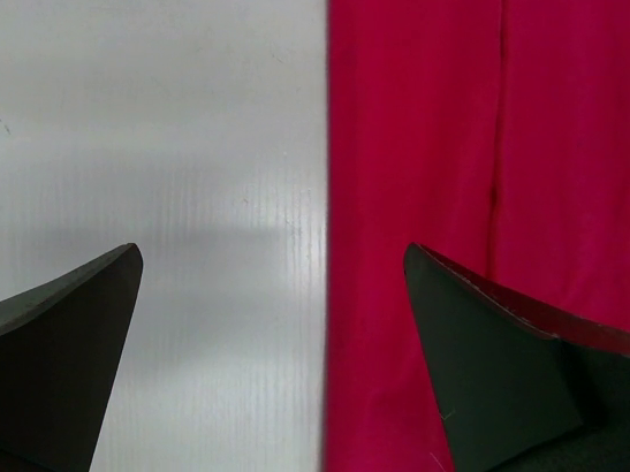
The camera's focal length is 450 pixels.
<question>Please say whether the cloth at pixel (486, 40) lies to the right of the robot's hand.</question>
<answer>yep</answer>
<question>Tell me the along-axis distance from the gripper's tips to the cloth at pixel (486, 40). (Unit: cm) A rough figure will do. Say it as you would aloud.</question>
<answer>seventeen centimetres</answer>
